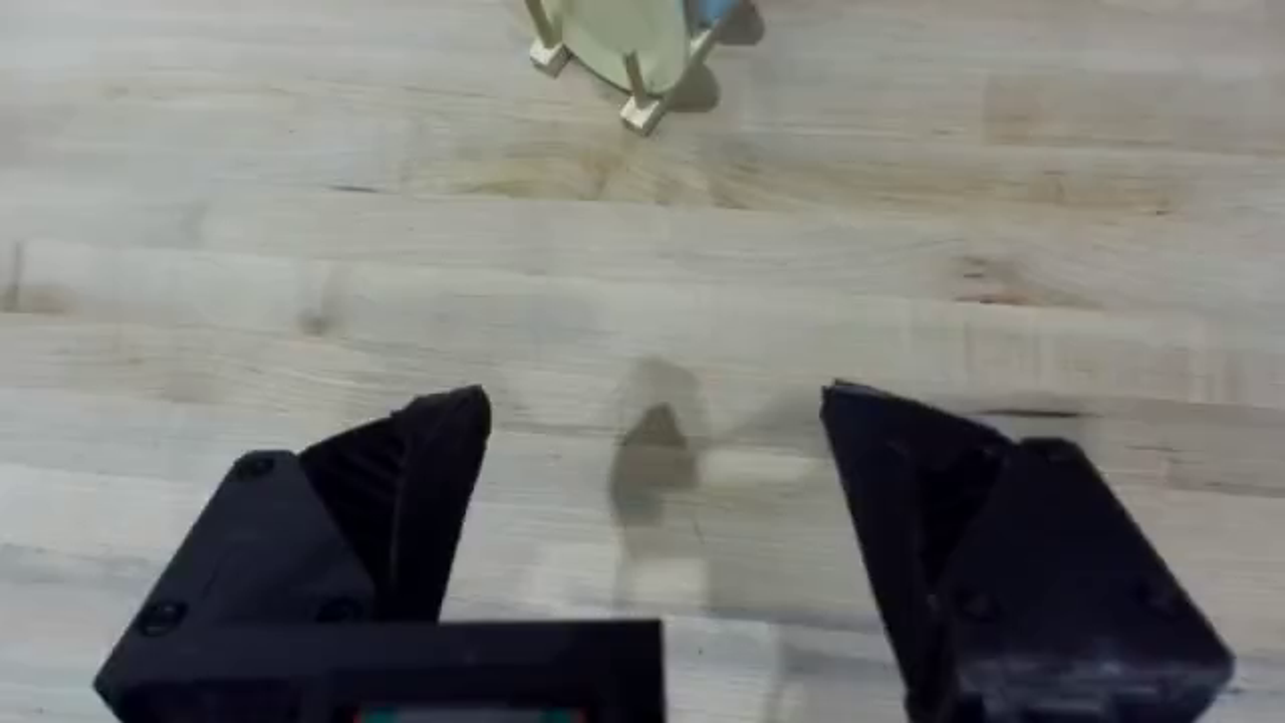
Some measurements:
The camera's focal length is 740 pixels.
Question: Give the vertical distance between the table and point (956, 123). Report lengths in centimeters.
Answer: 0.0 cm

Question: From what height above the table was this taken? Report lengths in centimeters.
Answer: 40.7 cm

